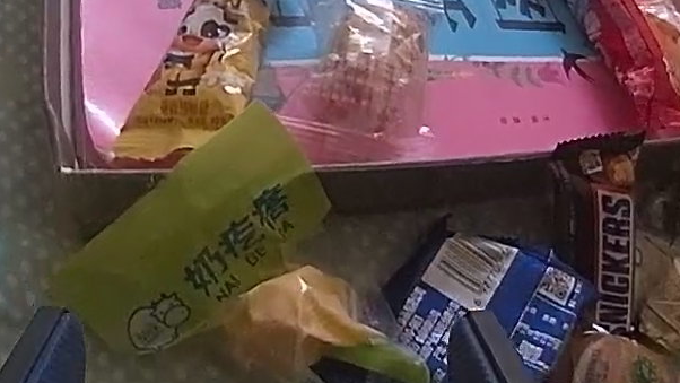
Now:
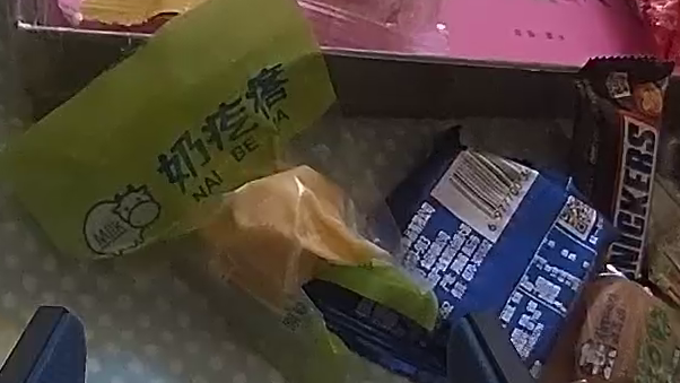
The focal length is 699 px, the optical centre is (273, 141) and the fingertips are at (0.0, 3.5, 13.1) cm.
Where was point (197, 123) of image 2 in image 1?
[213, 239]
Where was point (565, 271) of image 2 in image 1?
[546, 334]
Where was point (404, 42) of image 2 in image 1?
[391, 149]
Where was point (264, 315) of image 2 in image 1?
out of view
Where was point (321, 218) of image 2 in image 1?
[321, 309]
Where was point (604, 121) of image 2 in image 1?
[579, 196]
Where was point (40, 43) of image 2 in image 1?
[80, 182]
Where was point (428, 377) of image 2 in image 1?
out of view
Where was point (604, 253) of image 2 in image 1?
[589, 313]
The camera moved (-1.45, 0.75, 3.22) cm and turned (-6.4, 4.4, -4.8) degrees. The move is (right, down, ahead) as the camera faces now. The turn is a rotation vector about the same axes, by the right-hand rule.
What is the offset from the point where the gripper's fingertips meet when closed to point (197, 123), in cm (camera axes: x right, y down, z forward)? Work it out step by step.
In image 1: (213, 239)
Lens distortion: small
Corrected for the turn = (213, 239) rotated by (6.4, -4.4, 4.8) degrees = (154, 153)
Parallax in x = 154 - 197 = -43 px
Pixels from centre = 154 - 273 = -119 px
Depth = (focal length × move right - pixels from centre × move ahead) / parallax = (699 × (-1.45) - (-119) × 3.22) / (-43) = (-1013.55 - (-383.18)) / (-43) = -630.37 / (-43) = 14.7 cm
Right of the camera = (x - centre x) × depth / focal length = (197 - 273) × 14.7 / 699 = -1.6 cm
Down from the camera = (y - centre y) × depth / focal length = (123 - 141) × 14.7 / 699 = -0.4 cm
Offset = (right, down, depth) - fingertips = (-1.6, -0.4, 14.7) - (0.0, 3.5, 13.1) = (-1.6, -3.9, 1.6) cm
Between the fingers? no
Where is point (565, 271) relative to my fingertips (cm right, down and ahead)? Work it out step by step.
In image 1: (546, 334)
Lens distortion: significant, but it mostly cancels in the depth
Corrected for the turn = (546, 334) rotated by (6.4, -4.4, 4.8) degrees = (467, 267)
Parallax in x = 467 - 565 = -98 px
Pixels from centre = 467 - 273 = 194 px
Depth = (focal length × move right - pixels from centre × move ahead) / parallax = (699 × (-1.45) - 194 × 3.22) / (-98) = (-1013.55 - 624.68) / (-98) = -1638.23 / (-98) = 16.7 cm
Right of the camera ≈ 7.5 cm
Down from the camera ≈ 3.4 cm
Offset = (right, down, depth) - fingertips = (7.5, 3.4, 16.7) - (0.0, 3.5, 13.1) = (7.5, -0.1, 3.6) cm
Between the fingers? no
